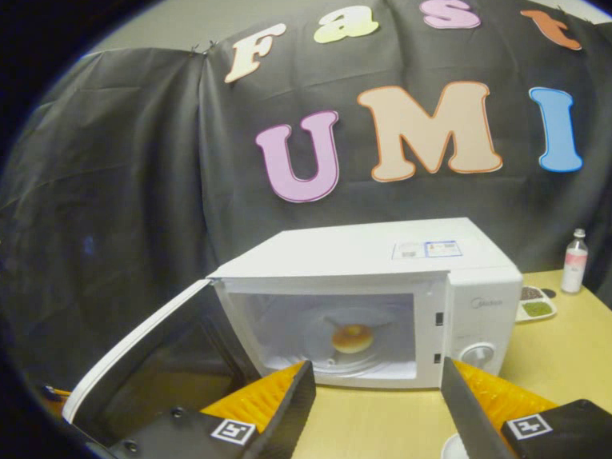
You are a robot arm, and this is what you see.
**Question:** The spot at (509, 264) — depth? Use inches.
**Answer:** 8.5

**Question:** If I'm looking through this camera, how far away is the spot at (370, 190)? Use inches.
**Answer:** 27.9

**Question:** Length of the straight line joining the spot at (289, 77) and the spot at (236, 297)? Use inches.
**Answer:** 30.4

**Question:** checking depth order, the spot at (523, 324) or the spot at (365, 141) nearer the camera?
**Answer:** spot at (523, 324)

